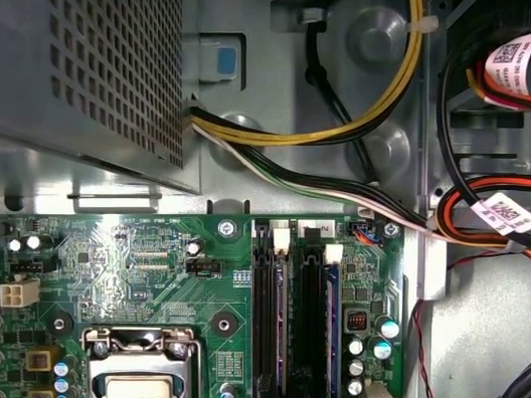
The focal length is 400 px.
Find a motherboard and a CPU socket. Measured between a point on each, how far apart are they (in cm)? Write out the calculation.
Motherboard: pixel (94, 331), depth ~ 17.7 cm
CPU socket: pixel (145, 370), depth ~ 17.5 cm
Gap across the image ~ 2.9 cm
Depth gap = 17.7 - 17.5 = 0.2 cm
Distance = sqrt(gap across the image**2 + depth gap**2) = sqrt(2.9**2 + 0.2**2) = 2.9 cm
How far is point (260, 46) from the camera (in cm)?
18.3
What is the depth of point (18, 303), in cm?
17.0
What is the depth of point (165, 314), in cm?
17.9
